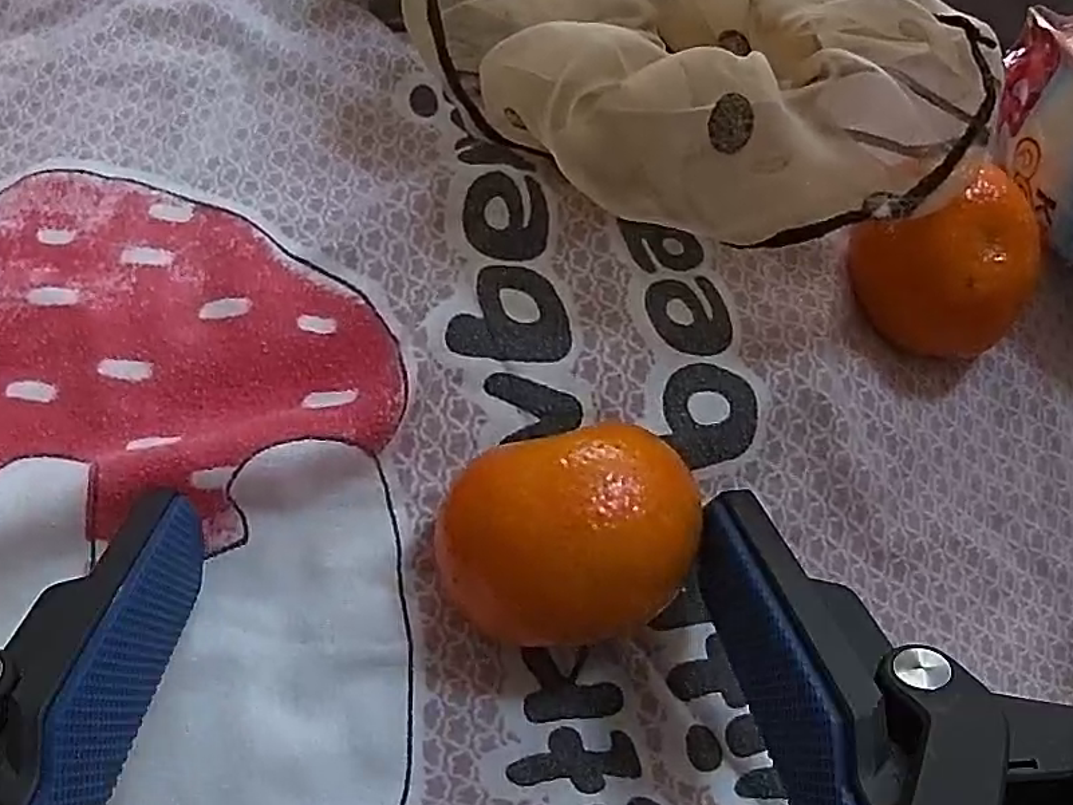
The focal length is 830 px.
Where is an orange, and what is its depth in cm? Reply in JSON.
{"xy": [568, 531], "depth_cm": 10.2}
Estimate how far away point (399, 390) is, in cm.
13.5
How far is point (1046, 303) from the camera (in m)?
0.154
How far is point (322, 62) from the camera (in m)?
0.183
